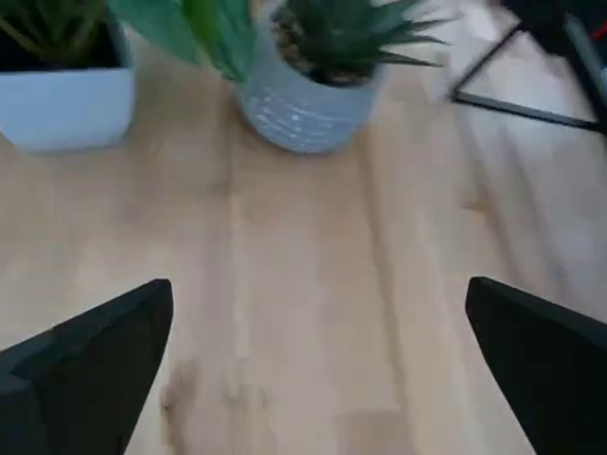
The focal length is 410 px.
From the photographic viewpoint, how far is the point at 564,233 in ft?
1.205

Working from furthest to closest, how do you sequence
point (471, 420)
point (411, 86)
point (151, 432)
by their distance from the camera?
point (411, 86) > point (471, 420) > point (151, 432)

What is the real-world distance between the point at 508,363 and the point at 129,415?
0.082m

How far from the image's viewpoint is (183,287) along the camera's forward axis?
0.726 feet

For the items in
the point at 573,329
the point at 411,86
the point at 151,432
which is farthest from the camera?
the point at 411,86

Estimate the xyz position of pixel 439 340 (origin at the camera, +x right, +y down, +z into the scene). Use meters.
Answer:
(0.088, 0.074, 0.269)

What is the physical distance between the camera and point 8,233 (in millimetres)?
199

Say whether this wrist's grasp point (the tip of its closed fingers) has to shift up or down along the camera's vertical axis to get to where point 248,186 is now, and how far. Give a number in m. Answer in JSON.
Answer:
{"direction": "up", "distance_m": 0.045}

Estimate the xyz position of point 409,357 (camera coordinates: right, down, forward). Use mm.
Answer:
(65, 80, 256)

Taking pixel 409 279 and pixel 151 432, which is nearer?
pixel 151 432

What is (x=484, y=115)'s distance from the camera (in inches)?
15.75

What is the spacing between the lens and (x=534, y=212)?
0.363 m

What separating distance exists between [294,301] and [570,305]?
0.235 m

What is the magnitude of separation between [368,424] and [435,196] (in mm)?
180

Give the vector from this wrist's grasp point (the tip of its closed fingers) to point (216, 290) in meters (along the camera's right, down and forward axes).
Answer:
(-0.055, 0.017, 0.118)

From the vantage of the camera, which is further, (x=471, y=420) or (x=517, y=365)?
(x=471, y=420)

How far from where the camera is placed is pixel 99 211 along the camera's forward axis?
8.72 inches

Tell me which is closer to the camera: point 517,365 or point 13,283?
point 517,365

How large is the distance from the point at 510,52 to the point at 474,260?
0.981ft

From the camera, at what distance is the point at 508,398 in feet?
0.304

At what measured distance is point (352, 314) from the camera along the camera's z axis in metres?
0.254

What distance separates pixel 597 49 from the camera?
0.508m

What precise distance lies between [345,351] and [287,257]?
0.217 ft

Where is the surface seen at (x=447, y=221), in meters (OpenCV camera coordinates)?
(0.110, -0.004, 0.318)

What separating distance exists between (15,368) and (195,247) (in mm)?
177

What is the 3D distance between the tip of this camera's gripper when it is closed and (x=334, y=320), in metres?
0.143

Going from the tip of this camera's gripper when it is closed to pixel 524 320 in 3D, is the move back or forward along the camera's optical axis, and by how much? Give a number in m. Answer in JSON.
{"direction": "back", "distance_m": 0.023}
